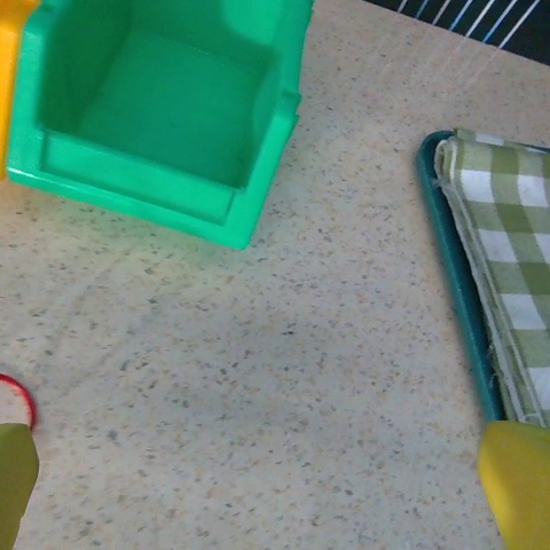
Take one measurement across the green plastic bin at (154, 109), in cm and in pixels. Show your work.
Physical span: about 12.3 cm
Opposite edges: (17, 90), (294, 126)
Span in pixels = sqrt((294 - 17)^2 + (126 - 90)^2) = 279 px
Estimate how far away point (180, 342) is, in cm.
22.6
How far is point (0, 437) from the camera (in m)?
0.08
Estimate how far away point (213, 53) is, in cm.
32.4
